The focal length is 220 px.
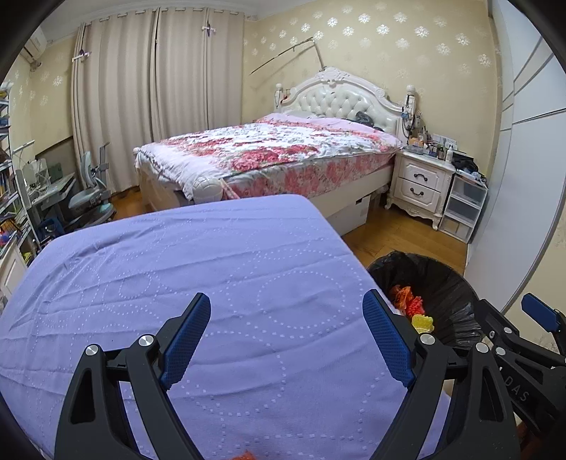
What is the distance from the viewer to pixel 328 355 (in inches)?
7.19

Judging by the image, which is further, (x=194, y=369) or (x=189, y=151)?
(x=189, y=151)

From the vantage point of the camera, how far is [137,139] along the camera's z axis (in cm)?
205.4

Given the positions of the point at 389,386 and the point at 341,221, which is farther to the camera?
the point at 341,221

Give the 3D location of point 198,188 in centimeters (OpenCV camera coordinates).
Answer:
(-24.9, -14.1, 57.3)

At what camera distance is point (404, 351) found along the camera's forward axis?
0.07 m

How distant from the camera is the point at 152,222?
390mm

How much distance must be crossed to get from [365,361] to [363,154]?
4.167 ft

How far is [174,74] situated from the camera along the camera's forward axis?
6.325 ft

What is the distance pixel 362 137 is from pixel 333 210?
25.33 inches

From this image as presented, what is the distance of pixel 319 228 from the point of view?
37.0 centimetres

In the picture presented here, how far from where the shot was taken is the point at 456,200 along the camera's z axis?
1368 mm

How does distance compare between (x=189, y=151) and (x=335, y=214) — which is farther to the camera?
(x=335, y=214)

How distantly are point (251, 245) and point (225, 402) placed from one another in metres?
0.23

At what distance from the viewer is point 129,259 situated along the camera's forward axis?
0.968 feet

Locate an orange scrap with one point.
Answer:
(246, 456)

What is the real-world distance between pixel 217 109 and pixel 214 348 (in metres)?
3.29

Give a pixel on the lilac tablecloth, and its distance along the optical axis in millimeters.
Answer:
[213, 269], 285 millimeters

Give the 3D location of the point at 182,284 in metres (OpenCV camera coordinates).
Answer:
(-0.137, 0.062, 0.260)
